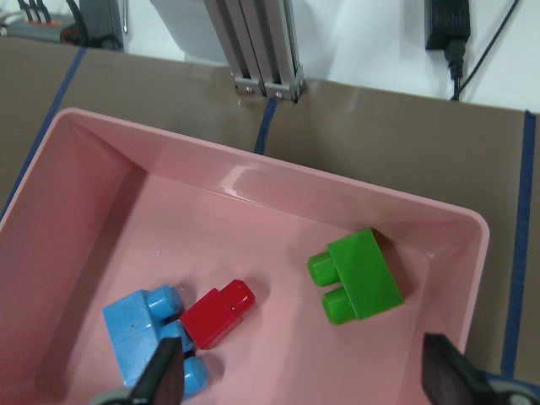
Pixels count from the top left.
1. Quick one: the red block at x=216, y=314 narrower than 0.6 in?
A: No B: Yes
A
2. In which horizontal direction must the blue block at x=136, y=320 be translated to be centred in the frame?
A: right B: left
A
